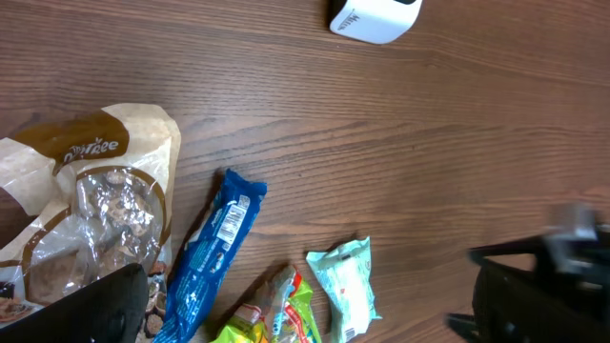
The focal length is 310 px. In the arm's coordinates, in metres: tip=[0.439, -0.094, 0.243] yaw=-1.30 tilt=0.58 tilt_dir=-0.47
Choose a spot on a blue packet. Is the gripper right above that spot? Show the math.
Blue packet: at (214, 242)
Spot straight below the gripper: (208, 195)
Offset right in the image ≈ 0.001 m
Offset up in the image ≈ -0.041 m
Image right, in the arm's axes = (cos(yaw), sin(yaw)) = (cos(-1.30), sin(-1.30)) = (0.267, -0.964)
Image up, in the arm's axes = (-sin(yaw), cos(yaw)) = (0.964, 0.267)
Move = offset right * image right + offset up * image up = 0.001 * (0.267, -0.964) + (-0.041) * (0.964, 0.267) = (-0.039, -0.012) m
New position = tip + move = (0.439, -0.094) + (-0.039, -0.012) = (0.400, -0.106) m
Distance to move = sqrt((-0.039)^2 + (-0.012)^2) = 0.041 m
Lined up (within 0.02 m)? 0.041 >= 0.02, so no
